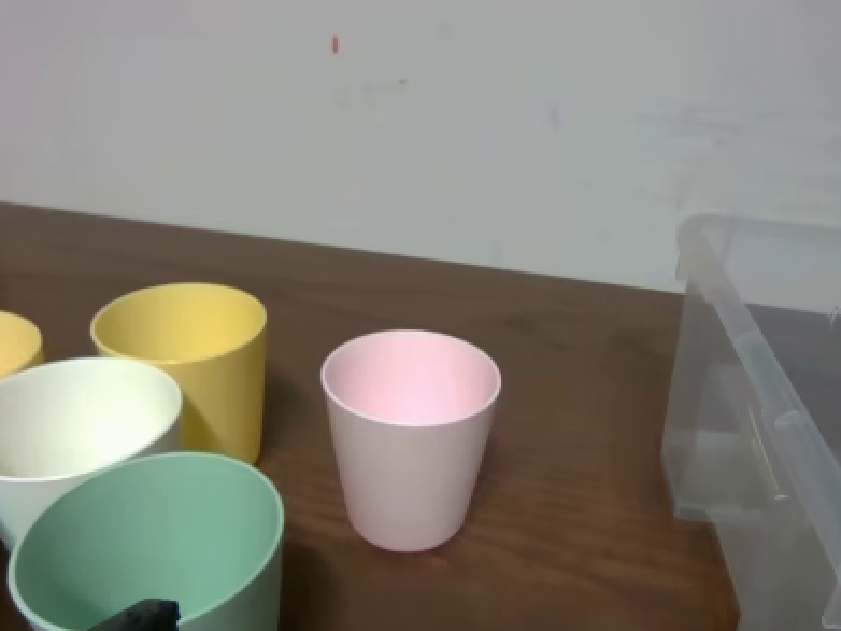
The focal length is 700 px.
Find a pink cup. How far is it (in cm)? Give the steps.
Position in the image: (409, 382)
Edge pixels: (402, 330), (442, 542)
Apparent size = sqrt((442 - 402)^2 + (542 - 330)^2) = 216 px
Physical size ≈ 10.2 cm
Depth = focal length * physical size / apparent size = 700 * 10.2 / 216 = 33.1 cm
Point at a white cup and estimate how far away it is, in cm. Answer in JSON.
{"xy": [80, 414], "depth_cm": 29.1}
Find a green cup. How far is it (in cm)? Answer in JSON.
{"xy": [162, 530], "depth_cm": 25.4}
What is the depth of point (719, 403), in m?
0.305
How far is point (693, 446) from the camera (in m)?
0.353
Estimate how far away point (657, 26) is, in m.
0.507
